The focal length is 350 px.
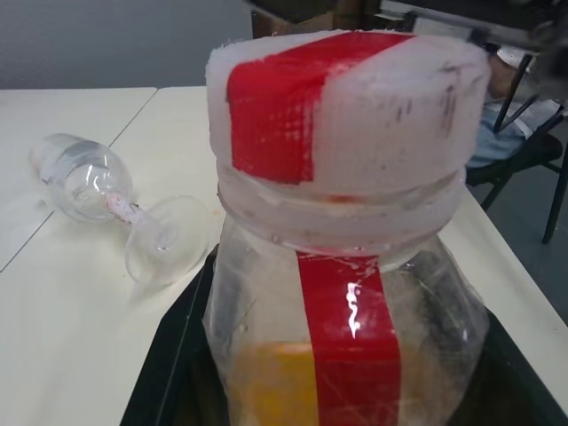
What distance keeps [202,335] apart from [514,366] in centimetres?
5.5

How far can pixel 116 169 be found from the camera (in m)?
0.298

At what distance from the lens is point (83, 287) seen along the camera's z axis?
0.259m

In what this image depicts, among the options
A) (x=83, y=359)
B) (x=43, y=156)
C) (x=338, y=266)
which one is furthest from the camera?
(x=43, y=156)

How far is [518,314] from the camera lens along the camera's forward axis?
0.236m

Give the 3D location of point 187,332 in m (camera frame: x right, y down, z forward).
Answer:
(-0.017, 0.021, 0.063)

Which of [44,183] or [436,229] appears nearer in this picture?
[436,229]

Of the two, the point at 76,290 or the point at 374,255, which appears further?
the point at 76,290

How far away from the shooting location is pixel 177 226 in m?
0.277

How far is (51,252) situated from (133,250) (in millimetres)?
91

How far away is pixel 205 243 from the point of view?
29.0cm

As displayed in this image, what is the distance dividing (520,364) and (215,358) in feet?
0.178

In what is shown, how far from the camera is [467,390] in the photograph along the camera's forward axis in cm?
6.5

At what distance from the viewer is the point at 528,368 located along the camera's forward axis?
0.200 ft

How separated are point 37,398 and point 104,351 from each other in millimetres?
39

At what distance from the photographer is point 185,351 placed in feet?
0.198

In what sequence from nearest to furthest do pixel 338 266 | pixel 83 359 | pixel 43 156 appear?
1. pixel 338 266
2. pixel 83 359
3. pixel 43 156

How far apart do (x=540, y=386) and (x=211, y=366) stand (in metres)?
0.057

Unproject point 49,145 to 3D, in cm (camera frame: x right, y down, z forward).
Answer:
(-19.6, -5.8, 28.9)

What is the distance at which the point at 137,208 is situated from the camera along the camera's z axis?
27.1 centimetres

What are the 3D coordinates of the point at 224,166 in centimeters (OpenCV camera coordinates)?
(-1.1, -0.9, 6.4)

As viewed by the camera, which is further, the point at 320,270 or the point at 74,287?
the point at 74,287
